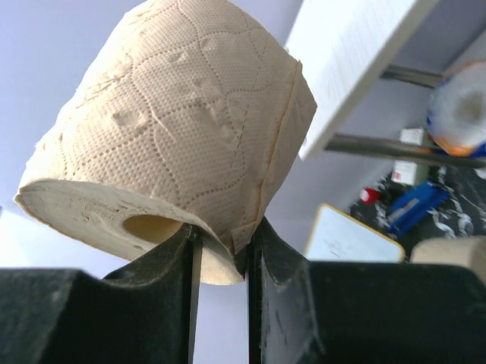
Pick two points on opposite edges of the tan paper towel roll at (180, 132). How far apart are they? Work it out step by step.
Physical size ~ 8.4 cm
Edge pixels: (78, 88), (284, 178)
Apparent size = sqrt((284 - 78)**2 + (178 - 88)**2) = 225 px
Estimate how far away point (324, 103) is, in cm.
30.9
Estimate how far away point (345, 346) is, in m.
0.03
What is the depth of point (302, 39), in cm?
37.9
